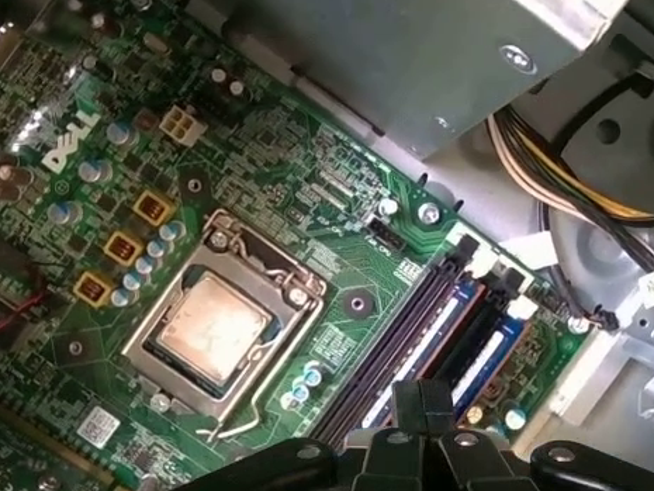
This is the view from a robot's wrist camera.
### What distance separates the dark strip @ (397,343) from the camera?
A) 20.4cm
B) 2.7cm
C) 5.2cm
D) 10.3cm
A) 20.4cm

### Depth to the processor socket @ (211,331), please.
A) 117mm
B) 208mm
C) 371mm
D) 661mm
B) 208mm

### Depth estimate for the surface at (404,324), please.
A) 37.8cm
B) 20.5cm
B) 20.5cm

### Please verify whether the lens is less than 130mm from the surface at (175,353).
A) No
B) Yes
A) No

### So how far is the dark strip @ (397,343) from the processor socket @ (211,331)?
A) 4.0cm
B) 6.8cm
B) 6.8cm

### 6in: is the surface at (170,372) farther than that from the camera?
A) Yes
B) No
A) Yes

